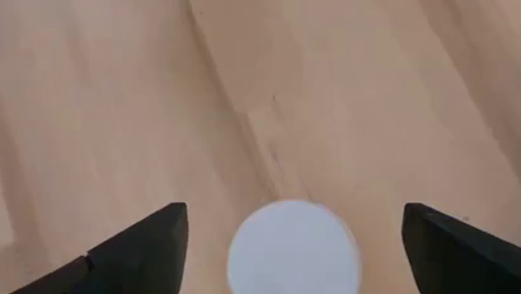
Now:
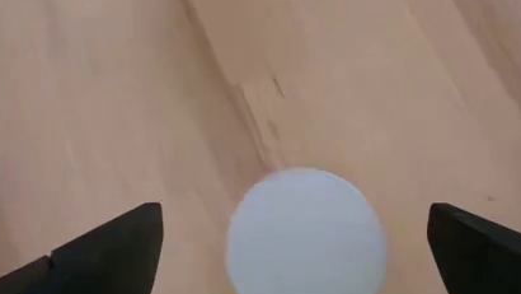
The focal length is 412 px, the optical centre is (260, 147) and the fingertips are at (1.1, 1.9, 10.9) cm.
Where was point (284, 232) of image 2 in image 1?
[277, 255]
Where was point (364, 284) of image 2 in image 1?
out of view
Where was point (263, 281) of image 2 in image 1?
out of view
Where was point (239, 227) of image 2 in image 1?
[239, 244]
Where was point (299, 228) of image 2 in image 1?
[290, 252]
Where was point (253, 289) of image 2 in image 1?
out of view
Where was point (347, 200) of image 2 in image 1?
[330, 228]
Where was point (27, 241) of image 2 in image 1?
[57, 245]
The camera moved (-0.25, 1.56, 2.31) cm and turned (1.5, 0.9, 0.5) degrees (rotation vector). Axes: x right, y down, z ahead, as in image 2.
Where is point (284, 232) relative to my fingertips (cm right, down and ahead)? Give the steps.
In image 1: (277, 255)
Lens distortion: small
Without the rotation = (277, 255) rotated by (-1.5, -0.9, -0.5) degrees = (272, 266)
Disparity in y = 266 − 232 = 34 px
Pixels from centre = 266 − 147 = 119 px
Depth = (focal length × move down − pixels from centre × move ahead) ÷ disparity = (412 × 1.56 − 119 × 2.31) ÷ 34 = (642.72 − 274.89) ÷ 34 = 367.83 ÷ 34 = 10.8 cm
Right of the camera = (x − centre x) × depth ÷ focal length = (284 − 260) × 10.8 ÷ 412 = 0.6 cm
Down from the camera = (y − centre y) × depth ÷ focal length = (232 − 147) × 10.8 ÷ 412 = 2.2 cm
Offset = (right, down, depth) − fingertips = (0.6, 2.2, 10.8) − (1.1, 1.9, 10.9) = (-0.5, 0.3, -0.1) cm
Between the fingers? yes
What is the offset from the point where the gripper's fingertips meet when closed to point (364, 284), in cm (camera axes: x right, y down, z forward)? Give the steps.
In image 1: out of view, so can't triangulate
Estimated depth ≈ 10.9 cm
Right of the camera = (x − centre x) × depth ÷ focal length = (364 − 260) × 10.9 ÷ 412 = 2.8 cm
Down from the camera = (y − centre y) × depth ÷ focal length = (284 − 147) × 10.9 ÷ 412 = 3.6 cm
Offset = (right, down, depth) − fingertips = (2.8, 3.6, 10.9) − (1.1, 1.9, 10.9) = (1.7, 1.7, 0.0) cm
Between the fingers? maybe
